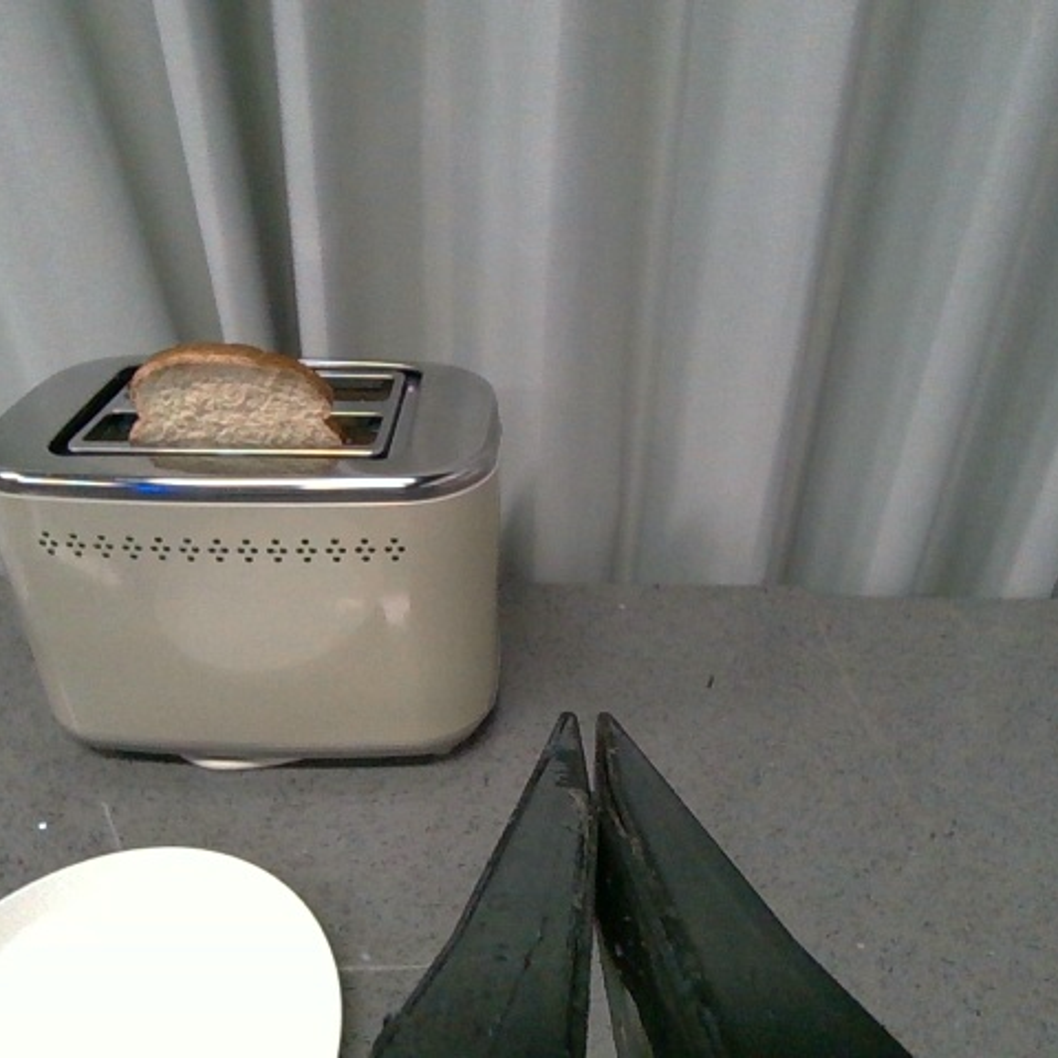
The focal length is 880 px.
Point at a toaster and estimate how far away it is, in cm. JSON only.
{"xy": [232, 607], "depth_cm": 41.5}
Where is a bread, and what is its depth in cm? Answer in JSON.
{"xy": [203, 395], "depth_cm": 39.8}
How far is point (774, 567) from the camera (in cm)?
65.4
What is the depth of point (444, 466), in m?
0.396
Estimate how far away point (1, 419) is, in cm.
43.7
